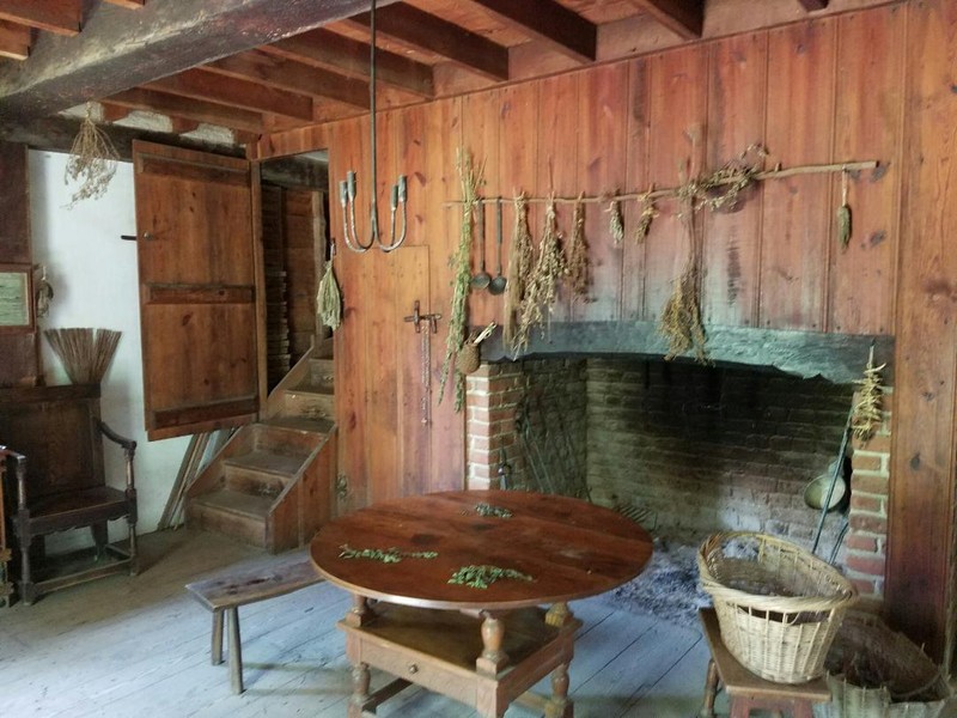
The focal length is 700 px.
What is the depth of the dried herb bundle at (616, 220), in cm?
277.7
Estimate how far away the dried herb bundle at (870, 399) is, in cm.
229.3
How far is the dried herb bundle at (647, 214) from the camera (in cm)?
270.1
